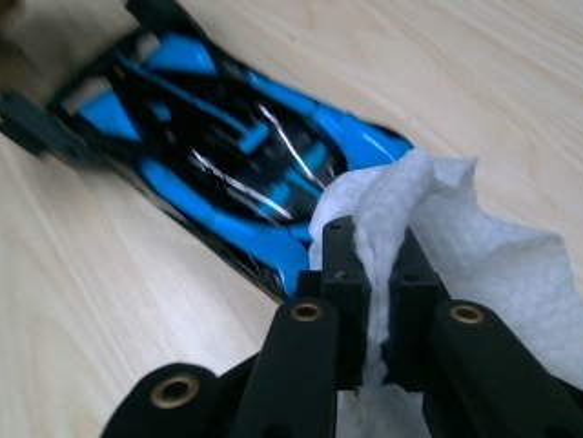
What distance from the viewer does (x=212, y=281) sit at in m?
0.142

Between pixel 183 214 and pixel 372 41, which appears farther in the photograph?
pixel 372 41

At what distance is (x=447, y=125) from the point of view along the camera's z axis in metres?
0.155

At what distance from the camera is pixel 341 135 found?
0.444 feet

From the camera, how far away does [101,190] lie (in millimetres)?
172

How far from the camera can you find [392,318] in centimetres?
7.4

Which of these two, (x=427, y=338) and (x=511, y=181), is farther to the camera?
(x=511, y=181)

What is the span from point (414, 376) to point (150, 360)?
0.092 metres

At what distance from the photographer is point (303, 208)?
12.2 cm

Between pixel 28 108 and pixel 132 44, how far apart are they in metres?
0.047

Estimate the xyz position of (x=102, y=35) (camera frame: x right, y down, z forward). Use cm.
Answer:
(-10.4, -10.2, 22.8)

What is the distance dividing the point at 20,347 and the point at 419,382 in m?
0.138

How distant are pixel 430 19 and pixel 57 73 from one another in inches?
7.65

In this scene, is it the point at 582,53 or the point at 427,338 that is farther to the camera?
the point at 582,53

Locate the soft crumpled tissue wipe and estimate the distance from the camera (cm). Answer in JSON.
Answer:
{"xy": [474, 247], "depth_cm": 9.9}

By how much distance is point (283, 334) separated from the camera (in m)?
0.064

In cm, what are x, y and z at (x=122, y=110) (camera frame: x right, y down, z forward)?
(-6.2, -4.0, 15.1)

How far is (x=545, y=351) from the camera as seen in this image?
0.087 m
